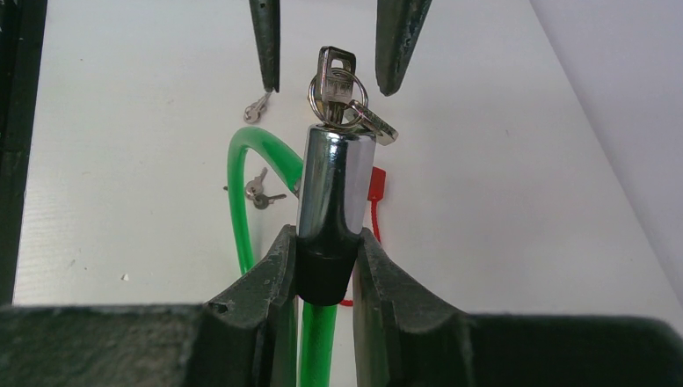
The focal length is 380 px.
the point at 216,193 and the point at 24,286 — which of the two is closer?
the point at 24,286

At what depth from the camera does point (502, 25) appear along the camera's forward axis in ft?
2.014

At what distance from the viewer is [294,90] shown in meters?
0.419

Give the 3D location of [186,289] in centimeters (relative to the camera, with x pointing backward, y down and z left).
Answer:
(-30.2, 7.8, 12.5)

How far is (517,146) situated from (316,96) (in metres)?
0.465

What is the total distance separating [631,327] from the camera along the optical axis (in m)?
0.034

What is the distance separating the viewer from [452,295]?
1.251ft

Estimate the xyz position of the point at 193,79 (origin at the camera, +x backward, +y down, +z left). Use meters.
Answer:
(-0.381, -0.116, 0.151)

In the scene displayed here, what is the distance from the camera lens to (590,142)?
22.27 inches

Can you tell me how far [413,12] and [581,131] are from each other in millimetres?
578

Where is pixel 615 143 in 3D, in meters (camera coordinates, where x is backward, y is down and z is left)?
(-0.562, -0.073, -0.404)

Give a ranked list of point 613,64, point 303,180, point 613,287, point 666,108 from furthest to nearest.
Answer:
point 613,64, point 666,108, point 613,287, point 303,180

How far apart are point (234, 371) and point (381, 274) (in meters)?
0.053

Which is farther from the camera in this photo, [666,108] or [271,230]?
[666,108]

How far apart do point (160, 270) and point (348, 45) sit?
34.0 centimetres

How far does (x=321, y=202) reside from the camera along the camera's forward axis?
0.115 meters

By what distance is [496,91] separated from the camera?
53.8 cm

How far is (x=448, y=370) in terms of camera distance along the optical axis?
4.6 centimetres

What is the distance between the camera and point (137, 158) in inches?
13.00

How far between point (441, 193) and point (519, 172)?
13.0cm

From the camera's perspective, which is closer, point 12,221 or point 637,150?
point 12,221

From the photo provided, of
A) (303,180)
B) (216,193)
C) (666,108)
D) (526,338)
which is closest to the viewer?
(526,338)

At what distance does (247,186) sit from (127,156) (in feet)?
0.349
